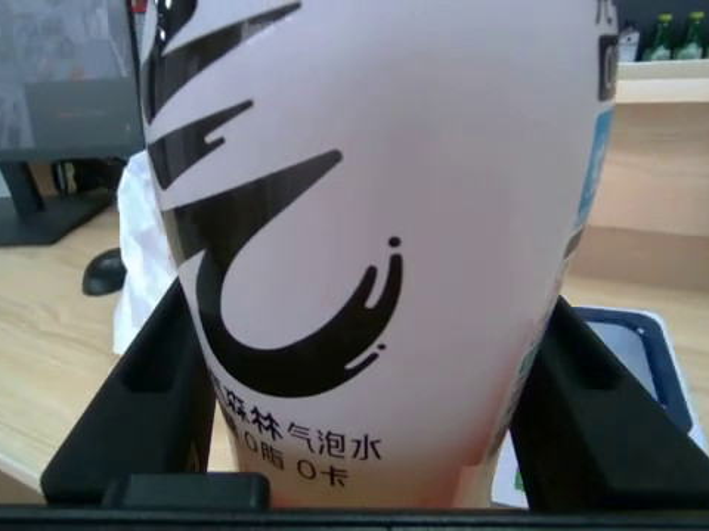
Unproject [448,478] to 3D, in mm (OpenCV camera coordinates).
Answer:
(16, 38, 86)

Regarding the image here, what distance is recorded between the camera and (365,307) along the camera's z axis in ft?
0.218

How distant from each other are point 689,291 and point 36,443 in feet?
1.848

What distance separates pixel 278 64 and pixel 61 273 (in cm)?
62.8

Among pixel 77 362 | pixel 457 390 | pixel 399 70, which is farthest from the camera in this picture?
pixel 77 362

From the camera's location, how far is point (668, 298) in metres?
0.460

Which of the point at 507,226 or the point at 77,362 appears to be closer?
the point at 507,226

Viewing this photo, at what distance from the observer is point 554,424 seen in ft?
0.281

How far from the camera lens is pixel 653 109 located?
1.692 ft

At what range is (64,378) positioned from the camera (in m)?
0.390

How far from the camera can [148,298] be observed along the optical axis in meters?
0.384

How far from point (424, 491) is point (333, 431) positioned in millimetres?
22

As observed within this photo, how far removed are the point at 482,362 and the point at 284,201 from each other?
3.9 cm

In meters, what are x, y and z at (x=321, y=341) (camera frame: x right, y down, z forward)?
(-0.005, 0.011, 0.070)

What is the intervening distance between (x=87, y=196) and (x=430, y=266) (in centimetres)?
87.7

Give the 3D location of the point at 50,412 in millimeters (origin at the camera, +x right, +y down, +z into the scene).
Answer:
(-233, 113, 354)

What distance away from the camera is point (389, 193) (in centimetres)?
5.9

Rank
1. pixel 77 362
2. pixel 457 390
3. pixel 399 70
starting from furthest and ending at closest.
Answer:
pixel 77 362, pixel 457 390, pixel 399 70

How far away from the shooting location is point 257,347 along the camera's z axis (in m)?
0.073

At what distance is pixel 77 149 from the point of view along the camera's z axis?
2.147 feet

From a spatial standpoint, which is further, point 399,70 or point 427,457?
point 427,457

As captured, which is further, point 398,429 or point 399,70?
point 398,429

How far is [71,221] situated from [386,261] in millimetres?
769
